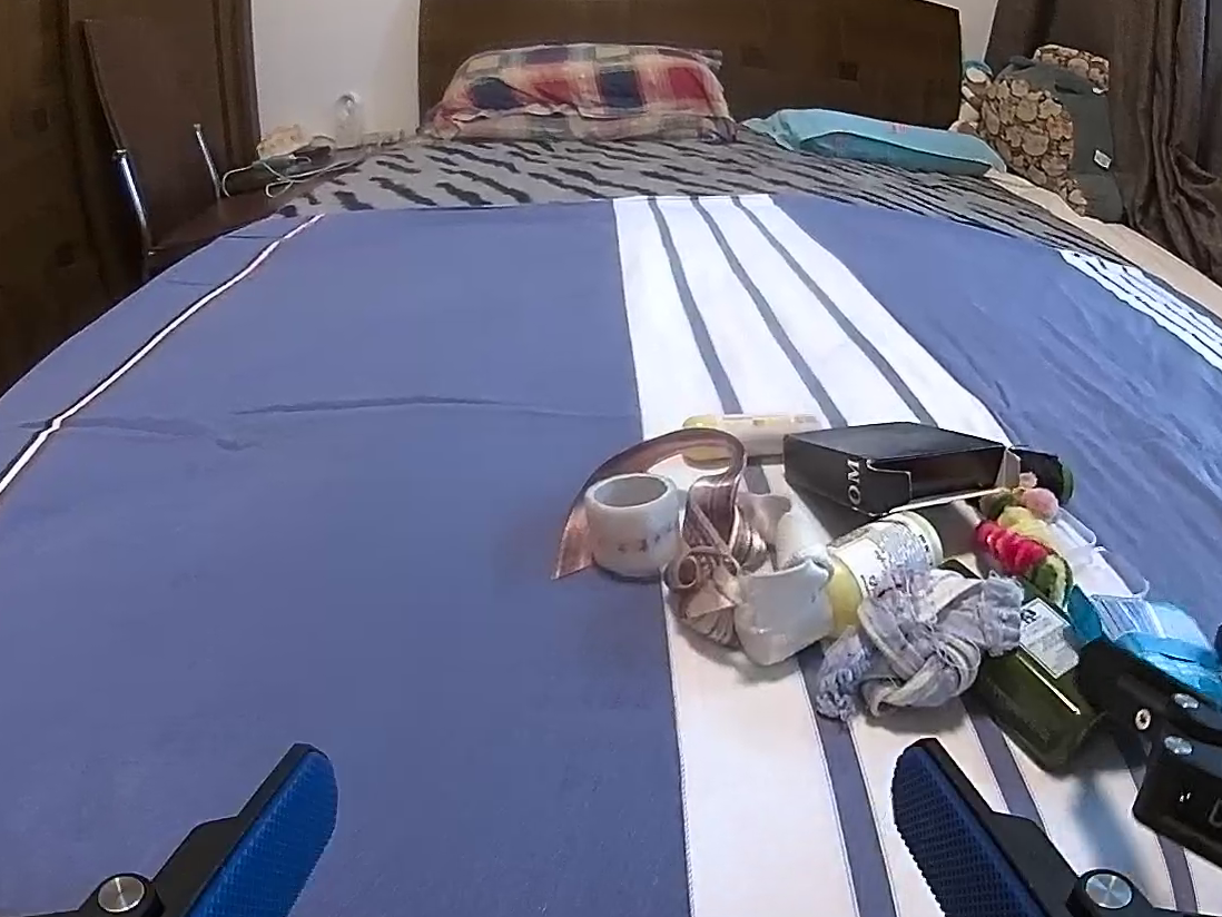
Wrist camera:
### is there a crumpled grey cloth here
yes

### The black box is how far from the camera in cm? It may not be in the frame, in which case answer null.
~23.7 cm

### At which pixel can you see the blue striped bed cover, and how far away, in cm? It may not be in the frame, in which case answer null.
338,506, 28.2 cm

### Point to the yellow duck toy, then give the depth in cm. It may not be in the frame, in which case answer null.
null

